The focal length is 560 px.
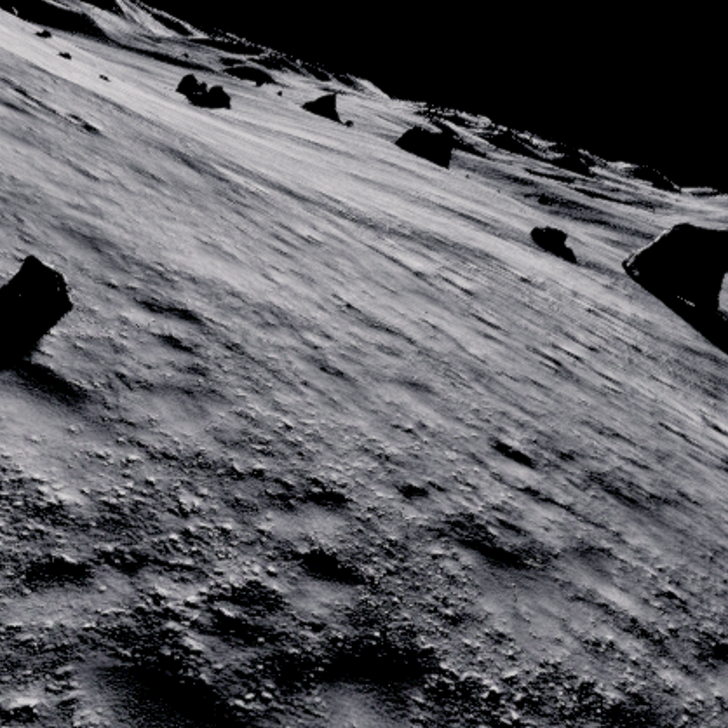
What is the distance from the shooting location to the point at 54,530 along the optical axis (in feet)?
16.5

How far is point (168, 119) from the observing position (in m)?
24.0

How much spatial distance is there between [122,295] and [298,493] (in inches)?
173

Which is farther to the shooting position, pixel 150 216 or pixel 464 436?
pixel 150 216

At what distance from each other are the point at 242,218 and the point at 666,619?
12.6 metres

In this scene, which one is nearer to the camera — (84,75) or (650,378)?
(650,378)

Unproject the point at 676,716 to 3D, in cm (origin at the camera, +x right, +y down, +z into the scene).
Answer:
(353, 399, 556)

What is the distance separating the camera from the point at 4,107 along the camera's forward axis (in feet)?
45.5

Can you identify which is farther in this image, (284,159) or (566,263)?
(566,263)

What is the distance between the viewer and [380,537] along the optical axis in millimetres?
6434

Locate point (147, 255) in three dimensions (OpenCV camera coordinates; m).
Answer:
(-3.63, -1.80, 10.36)

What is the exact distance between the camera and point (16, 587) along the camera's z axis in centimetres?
446

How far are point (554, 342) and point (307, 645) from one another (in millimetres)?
13911

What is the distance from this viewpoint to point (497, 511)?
304 inches

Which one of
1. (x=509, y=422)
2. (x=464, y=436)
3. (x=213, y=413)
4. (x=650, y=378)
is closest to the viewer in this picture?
(x=213, y=413)

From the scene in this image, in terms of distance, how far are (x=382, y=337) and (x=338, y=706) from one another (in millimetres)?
7829

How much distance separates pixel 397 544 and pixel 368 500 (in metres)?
0.72

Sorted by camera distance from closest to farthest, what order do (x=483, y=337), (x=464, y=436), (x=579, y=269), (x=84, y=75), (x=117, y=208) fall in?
(x=464, y=436) → (x=117, y=208) → (x=483, y=337) → (x=84, y=75) → (x=579, y=269)

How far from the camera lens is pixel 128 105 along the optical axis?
22219mm

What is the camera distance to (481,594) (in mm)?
6188

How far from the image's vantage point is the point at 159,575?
16.4ft

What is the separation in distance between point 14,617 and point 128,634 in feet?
2.51

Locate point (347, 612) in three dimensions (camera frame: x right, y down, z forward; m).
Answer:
(-0.15, 2.47, 5.38)
